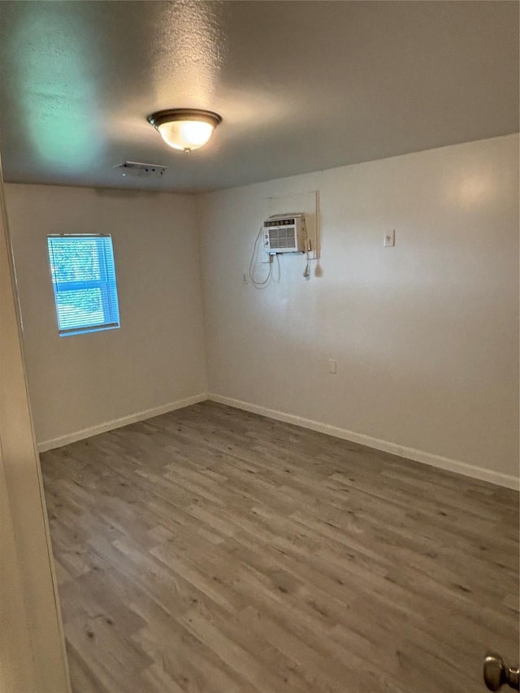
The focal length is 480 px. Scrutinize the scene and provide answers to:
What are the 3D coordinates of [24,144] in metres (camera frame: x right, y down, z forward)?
(-1.28, -1.10, 2.59)

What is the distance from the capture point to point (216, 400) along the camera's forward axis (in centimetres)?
537

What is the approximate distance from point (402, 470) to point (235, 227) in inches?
109

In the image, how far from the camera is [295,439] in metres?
4.21

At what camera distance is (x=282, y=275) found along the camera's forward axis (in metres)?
4.40

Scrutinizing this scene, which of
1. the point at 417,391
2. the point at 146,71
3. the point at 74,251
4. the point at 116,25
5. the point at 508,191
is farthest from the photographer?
the point at 74,251

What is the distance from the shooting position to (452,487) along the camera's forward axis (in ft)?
10.6

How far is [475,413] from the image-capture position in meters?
3.30

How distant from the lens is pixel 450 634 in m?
2.04

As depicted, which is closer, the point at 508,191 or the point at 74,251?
the point at 508,191

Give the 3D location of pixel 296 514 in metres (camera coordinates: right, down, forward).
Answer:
(0.23, 1.05, 2.99)

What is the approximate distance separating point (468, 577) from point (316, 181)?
3027 millimetres

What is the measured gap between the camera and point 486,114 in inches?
95.0

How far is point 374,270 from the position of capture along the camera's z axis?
12.2 feet

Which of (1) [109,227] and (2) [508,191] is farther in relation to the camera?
(1) [109,227]

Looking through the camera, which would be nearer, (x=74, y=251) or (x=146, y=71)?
(x=146, y=71)

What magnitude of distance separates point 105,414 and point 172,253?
1766 millimetres

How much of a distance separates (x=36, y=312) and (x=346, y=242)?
2.65m

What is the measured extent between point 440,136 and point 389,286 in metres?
1.11

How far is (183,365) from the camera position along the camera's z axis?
5203 mm

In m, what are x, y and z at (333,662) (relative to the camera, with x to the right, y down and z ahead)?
(0.29, 1.27, 1.91)

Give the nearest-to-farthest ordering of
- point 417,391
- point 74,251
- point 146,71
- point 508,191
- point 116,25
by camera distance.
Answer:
point 116,25
point 146,71
point 508,191
point 417,391
point 74,251

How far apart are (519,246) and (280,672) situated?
2658mm
